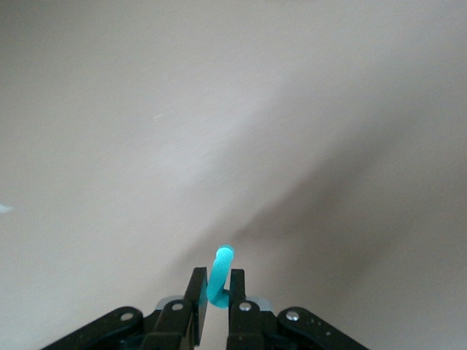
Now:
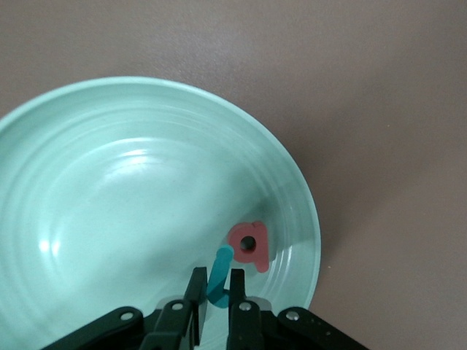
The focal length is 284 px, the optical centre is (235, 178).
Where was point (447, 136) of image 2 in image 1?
out of view
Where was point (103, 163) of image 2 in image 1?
out of view
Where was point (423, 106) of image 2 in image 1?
out of view
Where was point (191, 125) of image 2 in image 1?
out of view
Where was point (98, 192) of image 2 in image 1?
out of view
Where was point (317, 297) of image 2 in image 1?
out of view
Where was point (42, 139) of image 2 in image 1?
out of view
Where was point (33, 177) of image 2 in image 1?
out of view
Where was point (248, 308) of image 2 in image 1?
on the gripper
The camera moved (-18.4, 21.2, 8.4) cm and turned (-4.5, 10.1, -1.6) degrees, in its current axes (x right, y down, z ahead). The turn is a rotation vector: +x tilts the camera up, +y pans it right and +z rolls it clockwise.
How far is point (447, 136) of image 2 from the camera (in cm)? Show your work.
Match in image 1: out of view, so can't triangulate
Estimated depth ≈ 18.6 cm
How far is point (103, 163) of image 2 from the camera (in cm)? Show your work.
Match in image 1: out of view, so can't triangulate
Estimated depth ≈ 16.2 cm
